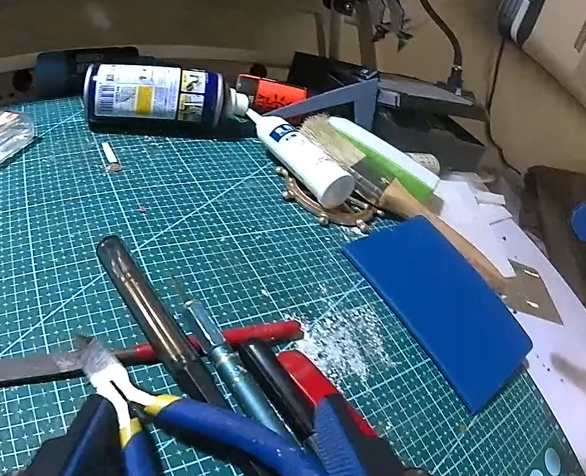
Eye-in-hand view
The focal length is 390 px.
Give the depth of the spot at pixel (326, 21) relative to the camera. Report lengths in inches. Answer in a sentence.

Relative to the camera, the spot at pixel (326, 21) sits at a depth of 17.8 inches.

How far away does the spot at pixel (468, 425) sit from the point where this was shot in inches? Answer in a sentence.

The spot at pixel (468, 425) sits 6.3 inches from the camera.

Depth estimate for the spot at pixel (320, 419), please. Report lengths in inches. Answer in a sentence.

The spot at pixel (320, 419) appears at a camera distance of 4.1 inches.

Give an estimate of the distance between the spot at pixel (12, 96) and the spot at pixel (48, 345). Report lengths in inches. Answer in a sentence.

The 3D distance between the spot at pixel (12, 96) and the spot at pixel (48, 345) comes to 10.4 inches.

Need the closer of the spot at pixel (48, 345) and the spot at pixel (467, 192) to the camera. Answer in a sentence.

The spot at pixel (48, 345) and the spot at pixel (467, 192) differ in depth, and the closer of them is the spot at pixel (48, 345).

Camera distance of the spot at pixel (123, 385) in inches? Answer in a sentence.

The distance between the lens and the spot at pixel (123, 385) is 4.4 inches.

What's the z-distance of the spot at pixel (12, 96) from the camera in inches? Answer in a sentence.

The spot at pixel (12, 96) is at a depth of 10.3 inches.

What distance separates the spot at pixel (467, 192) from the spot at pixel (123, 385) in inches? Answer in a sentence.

The vector from the spot at pixel (467, 192) to the spot at pixel (123, 385) has a length of 12.5 inches.

